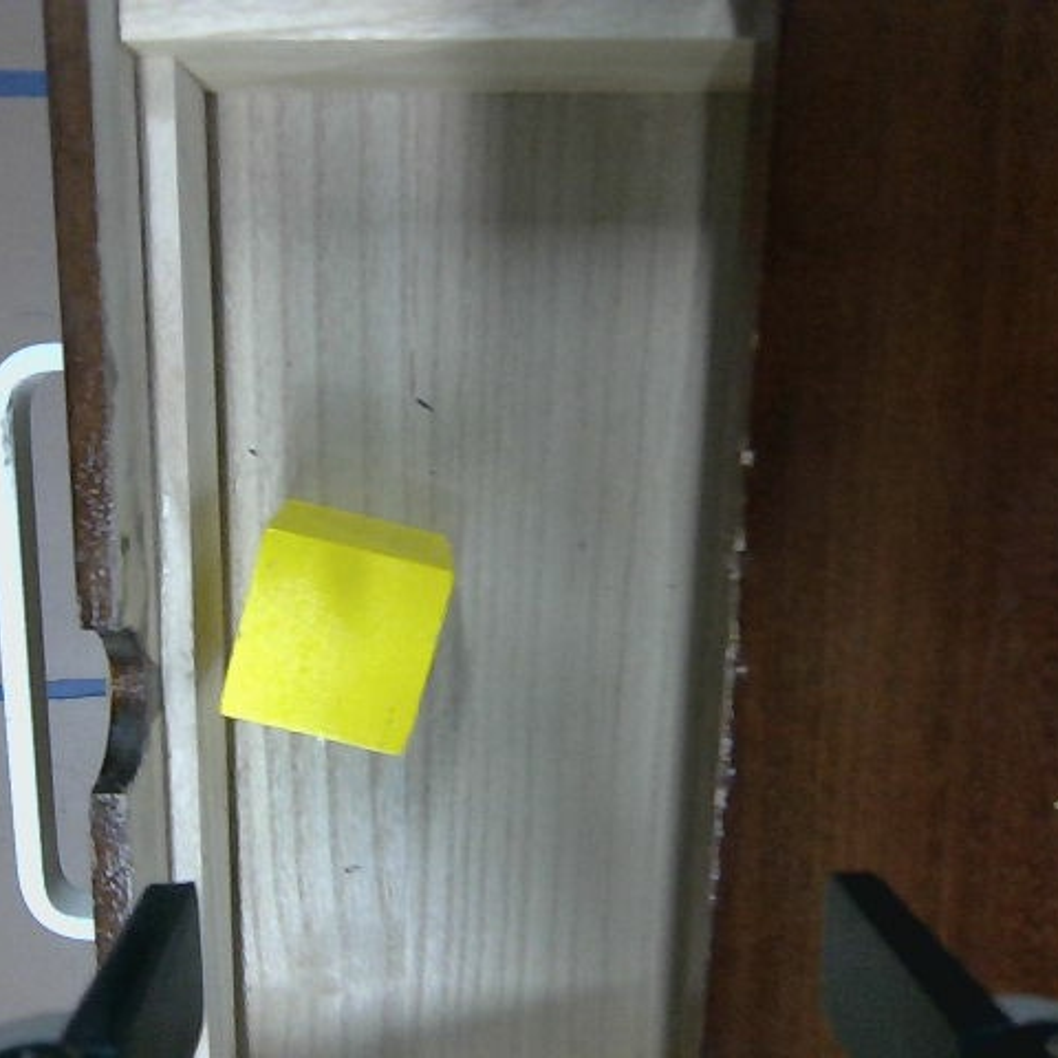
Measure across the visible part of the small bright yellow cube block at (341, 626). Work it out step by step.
Actual size ≈ 4.6 cm
Edges: (247, 602), (435, 651)
Size in pixels = √((435 − 247)² + (651 − 602)²) = 194 px
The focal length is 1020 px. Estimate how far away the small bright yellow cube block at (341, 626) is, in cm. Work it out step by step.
Depth = focal length × actual size / size in pixels = 1020 × 4.6 / 194 = 24.2 cm
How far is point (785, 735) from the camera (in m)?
0.223
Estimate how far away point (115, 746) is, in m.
0.234
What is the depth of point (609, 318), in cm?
27.4
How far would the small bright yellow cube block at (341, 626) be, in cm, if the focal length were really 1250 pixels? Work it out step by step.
Depth = focal length × actual size / size in pixels = 1250 × 4.6 / 194 = 29.6 cm
